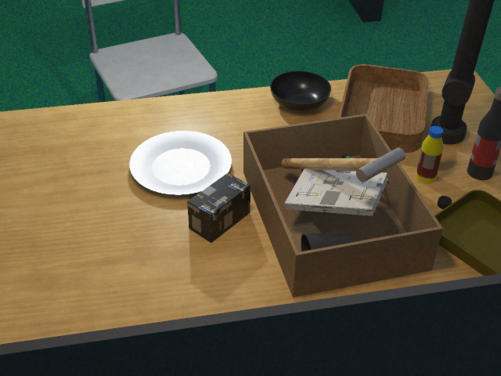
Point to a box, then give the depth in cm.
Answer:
(218, 207), 147.9 cm

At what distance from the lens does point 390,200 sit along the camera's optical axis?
1.602 meters

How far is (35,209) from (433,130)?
909 millimetres

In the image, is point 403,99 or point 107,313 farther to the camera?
point 403,99

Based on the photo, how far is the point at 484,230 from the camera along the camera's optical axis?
60.97 inches

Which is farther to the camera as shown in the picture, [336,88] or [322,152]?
[336,88]

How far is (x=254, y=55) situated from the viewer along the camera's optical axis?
392.8cm

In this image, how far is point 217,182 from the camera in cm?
153.8

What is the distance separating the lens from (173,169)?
5.555ft

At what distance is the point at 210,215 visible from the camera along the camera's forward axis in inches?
57.55

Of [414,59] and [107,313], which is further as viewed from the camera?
[414,59]

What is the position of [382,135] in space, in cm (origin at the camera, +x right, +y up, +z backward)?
(32.3, 13.0, -174.1)

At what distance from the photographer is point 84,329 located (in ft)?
4.388

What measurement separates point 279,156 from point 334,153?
5.53 inches

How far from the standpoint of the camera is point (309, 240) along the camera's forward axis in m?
1.411

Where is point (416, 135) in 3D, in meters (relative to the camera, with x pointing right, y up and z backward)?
(0.405, 0.129, -1.729)

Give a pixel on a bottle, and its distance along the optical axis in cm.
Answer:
(430, 156), 161.9 cm

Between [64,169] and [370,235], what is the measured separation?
28.97 inches

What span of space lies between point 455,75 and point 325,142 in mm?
347
